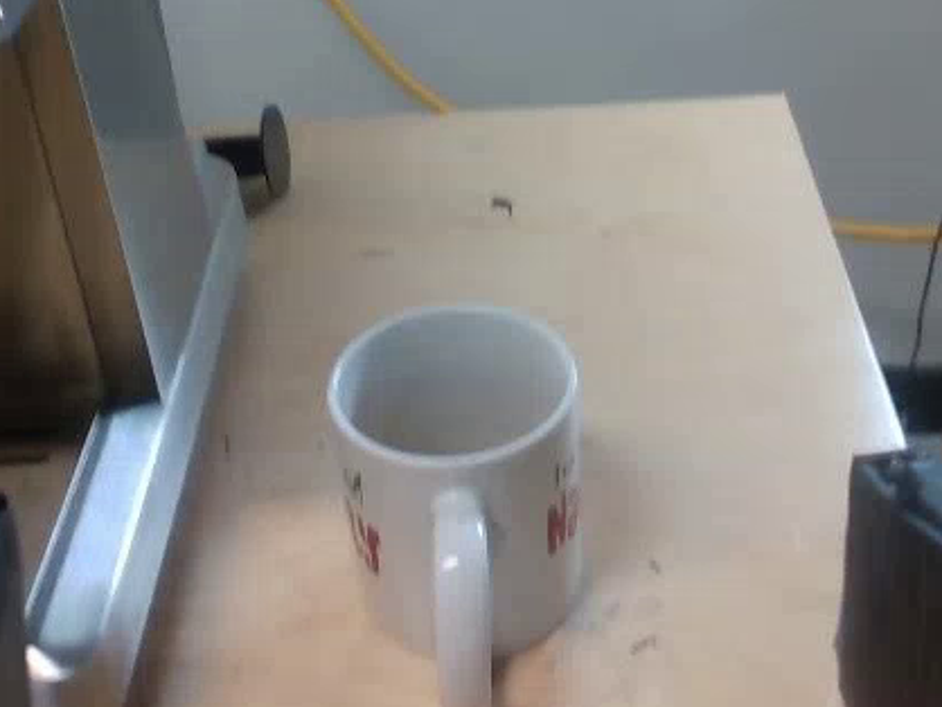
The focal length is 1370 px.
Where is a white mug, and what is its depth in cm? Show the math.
Pixel: (454, 399)
Edges: (348, 515), (578, 508)
Apparent span = √((578 - 348)² + (515 - 508)²) = 230 px
Real span ≈ 7.5 cm
Distance from the camera = focal length · real span / apparent span = 1370 · 7.5 / 230 = 44.7 cm
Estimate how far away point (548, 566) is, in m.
0.45
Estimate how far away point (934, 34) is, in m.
1.22
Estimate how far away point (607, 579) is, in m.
0.49
